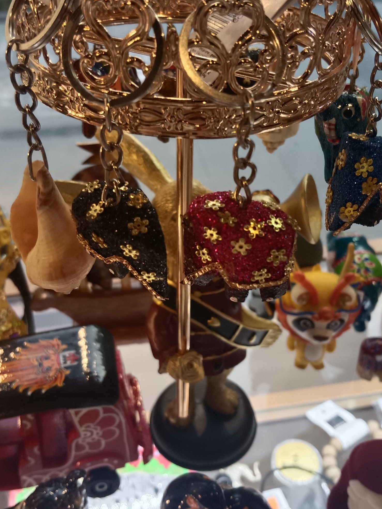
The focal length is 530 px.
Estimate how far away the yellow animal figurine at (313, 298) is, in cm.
38.6
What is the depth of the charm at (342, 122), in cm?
24.9
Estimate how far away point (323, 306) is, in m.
0.370
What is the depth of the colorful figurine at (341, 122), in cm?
24.9
